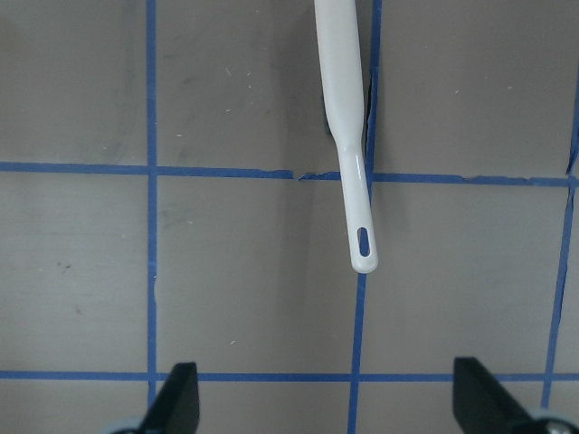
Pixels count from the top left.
How far away does point column 56, row 201 sit from the point where this was shot, in inches? Relative to the camera, point column 56, row 201 sits at a depth of 17.9 inches.
How far does the camera sit from point column 65, row 257, in inches? Measured from the camera, point column 65, row 257 is 18.3 inches away.
I need to know: is point column 159, row 37 over 30 inches from the camera? Nope
Along the viewing direction, how far away is point column 321, row 220, in inches? In this image, the depth of point column 321, row 220 is roughly 18.6 inches.
What's the z-distance of point column 532, row 374 from the camera, in inches? Point column 532, row 374 appears at a camera distance of 20.1 inches.
Camera distance of point column 516, row 33, in inches? The image puts point column 516, row 33 at a depth of 17.8 inches.
What depth does the camera see point column 492, row 353 at, in inches? Point column 492, row 353 sits 19.9 inches from the camera.
